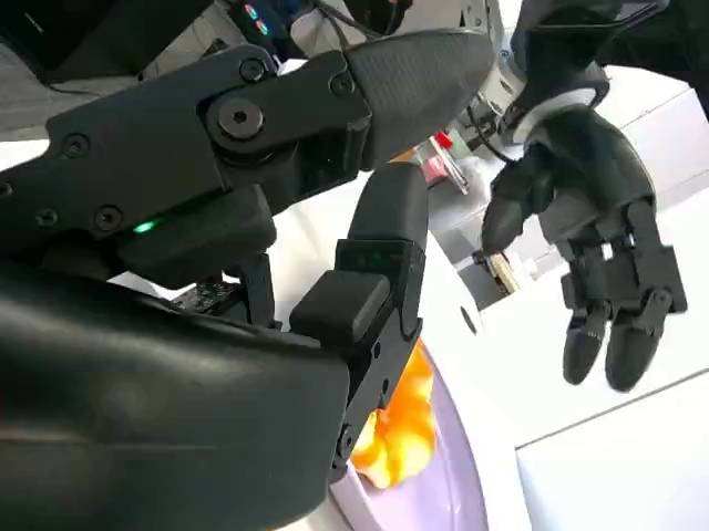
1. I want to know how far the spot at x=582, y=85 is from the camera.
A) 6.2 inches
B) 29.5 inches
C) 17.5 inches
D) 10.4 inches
D
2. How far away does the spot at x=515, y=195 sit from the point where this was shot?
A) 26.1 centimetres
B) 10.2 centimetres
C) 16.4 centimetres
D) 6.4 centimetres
A
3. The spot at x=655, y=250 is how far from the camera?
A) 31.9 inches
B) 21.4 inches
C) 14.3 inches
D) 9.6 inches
D
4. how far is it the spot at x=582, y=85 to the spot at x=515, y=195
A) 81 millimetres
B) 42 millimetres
A
